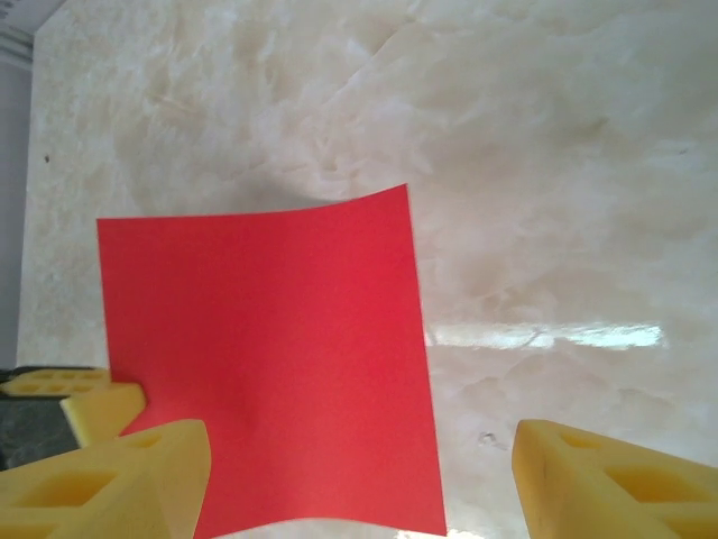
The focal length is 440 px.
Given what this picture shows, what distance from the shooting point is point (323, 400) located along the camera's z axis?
26.5cm

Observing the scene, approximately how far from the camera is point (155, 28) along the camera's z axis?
17.01 inches

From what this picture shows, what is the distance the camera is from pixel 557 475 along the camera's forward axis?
7.4 cm

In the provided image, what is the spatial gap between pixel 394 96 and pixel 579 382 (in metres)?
0.18

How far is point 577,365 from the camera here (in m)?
0.20

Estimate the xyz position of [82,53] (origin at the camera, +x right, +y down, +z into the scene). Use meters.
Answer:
(-0.338, -0.269, 0.532)

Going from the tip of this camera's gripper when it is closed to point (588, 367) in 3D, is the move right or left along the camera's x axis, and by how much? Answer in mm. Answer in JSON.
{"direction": "right", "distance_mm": 100}

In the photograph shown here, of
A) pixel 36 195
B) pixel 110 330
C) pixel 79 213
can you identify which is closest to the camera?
pixel 110 330

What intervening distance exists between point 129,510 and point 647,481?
80mm

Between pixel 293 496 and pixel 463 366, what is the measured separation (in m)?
0.13

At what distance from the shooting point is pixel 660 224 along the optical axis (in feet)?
0.59

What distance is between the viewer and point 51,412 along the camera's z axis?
19.5 centimetres

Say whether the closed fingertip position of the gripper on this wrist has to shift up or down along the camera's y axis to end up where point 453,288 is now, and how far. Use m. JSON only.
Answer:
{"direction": "up", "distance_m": 0.028}

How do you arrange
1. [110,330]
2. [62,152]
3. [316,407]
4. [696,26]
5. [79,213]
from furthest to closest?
[62,152]
[79,213]
[316,407]
[110,330]
[696,26]

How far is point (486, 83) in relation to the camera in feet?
0.75

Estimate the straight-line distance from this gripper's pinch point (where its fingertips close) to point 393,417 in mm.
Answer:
160

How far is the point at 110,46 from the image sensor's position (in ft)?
1.60

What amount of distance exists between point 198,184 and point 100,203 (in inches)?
6.98

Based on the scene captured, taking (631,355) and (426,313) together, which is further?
(426,313)

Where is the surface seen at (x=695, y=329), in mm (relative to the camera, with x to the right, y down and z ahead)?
(132, 22, 171)

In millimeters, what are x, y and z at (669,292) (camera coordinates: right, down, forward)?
(126, 7, 177)

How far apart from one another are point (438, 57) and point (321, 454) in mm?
240

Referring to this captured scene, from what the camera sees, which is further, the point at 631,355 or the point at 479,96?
the point at 479,96

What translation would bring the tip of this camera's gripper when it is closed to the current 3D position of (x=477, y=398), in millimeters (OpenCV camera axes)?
(58, 26, 126)

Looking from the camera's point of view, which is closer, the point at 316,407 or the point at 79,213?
the point at 316,407

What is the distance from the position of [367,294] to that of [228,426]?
10.8cm

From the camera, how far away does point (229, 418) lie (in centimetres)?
24.7
